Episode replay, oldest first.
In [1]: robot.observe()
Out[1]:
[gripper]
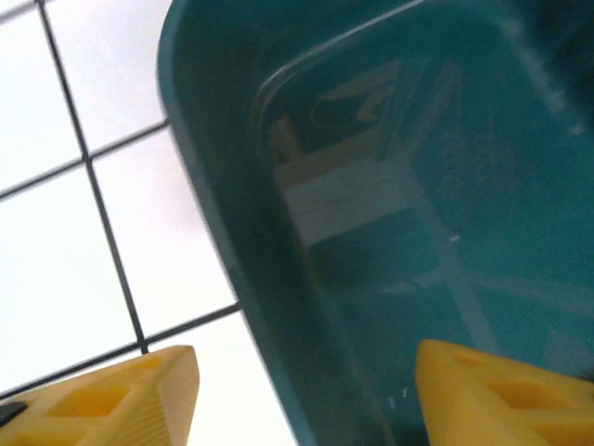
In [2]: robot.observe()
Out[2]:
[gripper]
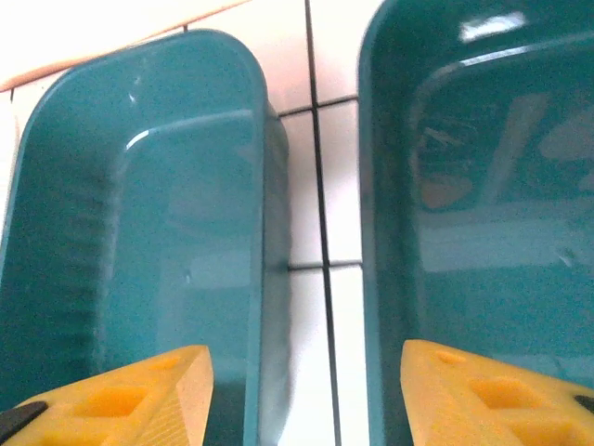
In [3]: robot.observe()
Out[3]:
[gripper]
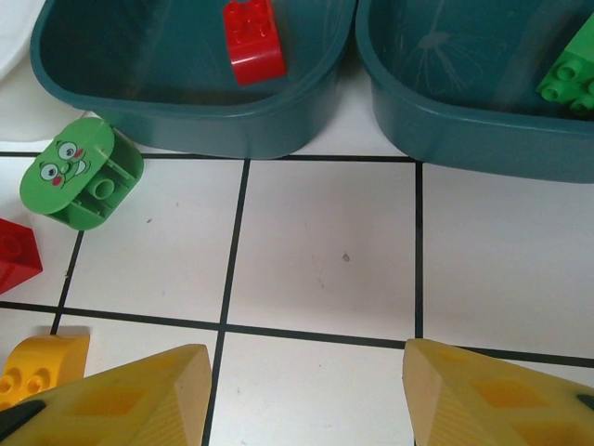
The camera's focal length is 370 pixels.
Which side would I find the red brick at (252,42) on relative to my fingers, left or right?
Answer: It's left for the red brick at (252,42).
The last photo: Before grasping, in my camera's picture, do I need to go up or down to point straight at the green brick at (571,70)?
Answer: Shift up.
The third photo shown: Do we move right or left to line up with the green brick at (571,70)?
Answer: Right, no doubt.
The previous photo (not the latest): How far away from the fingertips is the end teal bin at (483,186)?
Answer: Around 5.5 inches to the end teal bin at (483,186).
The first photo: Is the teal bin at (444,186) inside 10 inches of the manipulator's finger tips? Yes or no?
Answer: Yes
